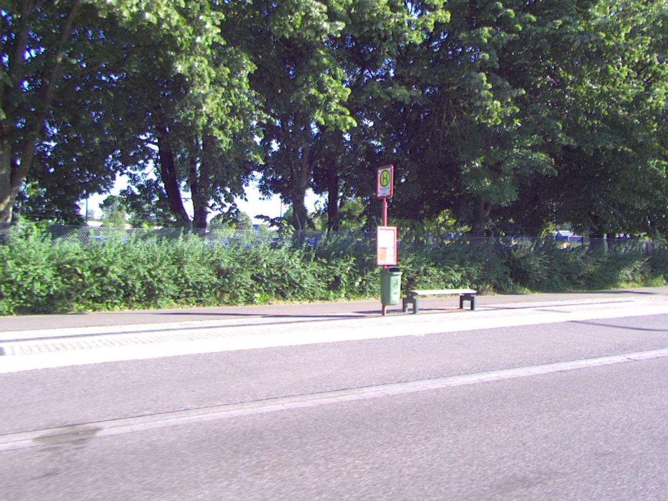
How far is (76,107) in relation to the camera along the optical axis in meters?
12.7

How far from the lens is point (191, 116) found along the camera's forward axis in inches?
446

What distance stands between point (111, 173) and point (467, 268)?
36.0ft

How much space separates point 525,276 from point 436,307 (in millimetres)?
8519

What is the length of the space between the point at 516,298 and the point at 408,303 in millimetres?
3663

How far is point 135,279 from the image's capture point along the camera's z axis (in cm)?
1110

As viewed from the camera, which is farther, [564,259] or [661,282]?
[661,282]

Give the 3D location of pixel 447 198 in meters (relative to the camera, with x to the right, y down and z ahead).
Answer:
(4.82, -2.15, 23.42)

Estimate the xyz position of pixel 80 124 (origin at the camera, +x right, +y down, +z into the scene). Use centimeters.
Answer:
(-636, -302, 1284)

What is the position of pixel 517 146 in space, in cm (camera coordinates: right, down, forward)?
(572, -316, 1733)

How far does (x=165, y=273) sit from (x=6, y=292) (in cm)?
307

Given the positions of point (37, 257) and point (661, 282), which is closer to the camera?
point (37, 257)

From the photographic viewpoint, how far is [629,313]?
44.2 feet

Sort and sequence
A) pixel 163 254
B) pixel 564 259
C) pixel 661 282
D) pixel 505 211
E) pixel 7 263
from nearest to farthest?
pixel 7 263 → pixel 163 254 → pixel 564 259 → pixel 661 282 → pixel 505 211

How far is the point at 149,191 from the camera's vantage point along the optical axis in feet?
88.7

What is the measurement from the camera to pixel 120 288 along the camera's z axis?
11273mm

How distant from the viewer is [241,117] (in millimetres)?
12642

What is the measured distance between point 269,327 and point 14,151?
8765 mm

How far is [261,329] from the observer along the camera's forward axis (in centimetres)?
838

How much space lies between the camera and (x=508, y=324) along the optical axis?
10.9 m

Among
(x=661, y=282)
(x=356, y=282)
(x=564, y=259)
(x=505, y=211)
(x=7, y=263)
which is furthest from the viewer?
(x=505, y=211)

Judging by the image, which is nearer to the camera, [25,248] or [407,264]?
[25,248]

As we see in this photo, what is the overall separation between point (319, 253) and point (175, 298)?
4182 mm
